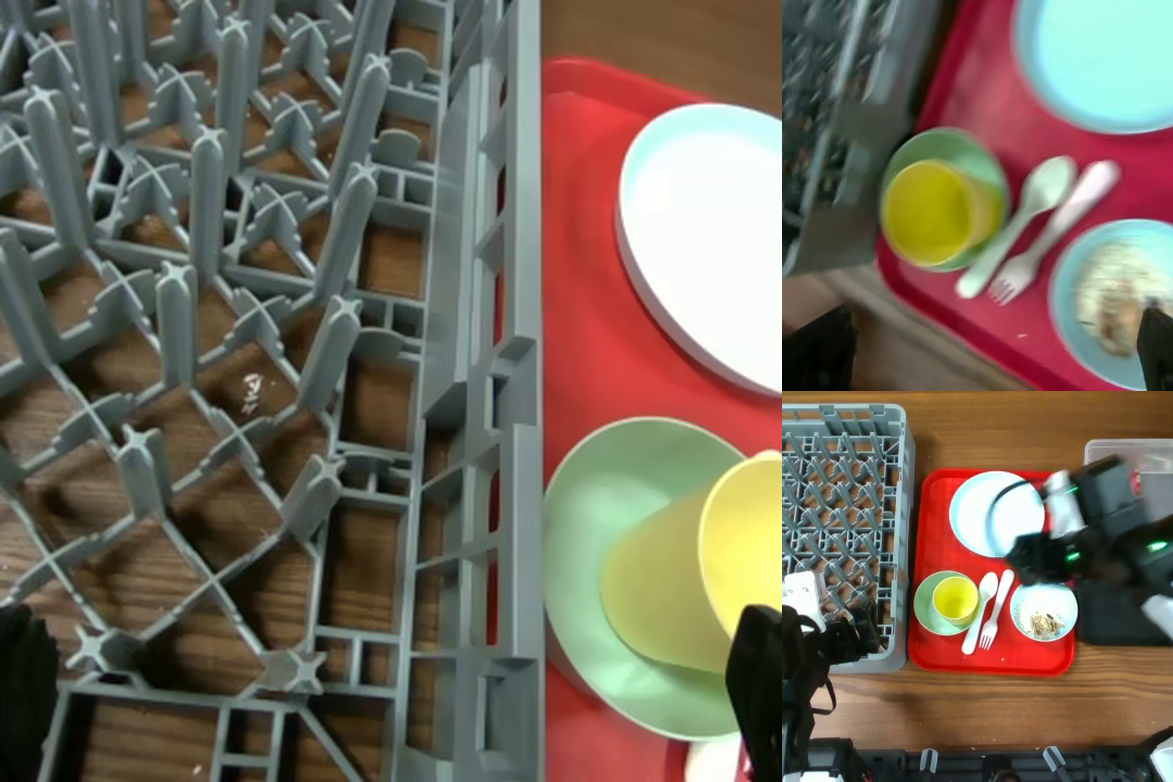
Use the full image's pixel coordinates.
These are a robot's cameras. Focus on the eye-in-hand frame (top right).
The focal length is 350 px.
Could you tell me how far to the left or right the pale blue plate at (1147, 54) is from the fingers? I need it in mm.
right: 118 mm
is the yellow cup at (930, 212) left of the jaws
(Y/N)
Y
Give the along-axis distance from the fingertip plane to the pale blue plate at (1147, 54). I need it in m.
0.229 m
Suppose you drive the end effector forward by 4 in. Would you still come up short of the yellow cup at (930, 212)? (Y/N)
Y
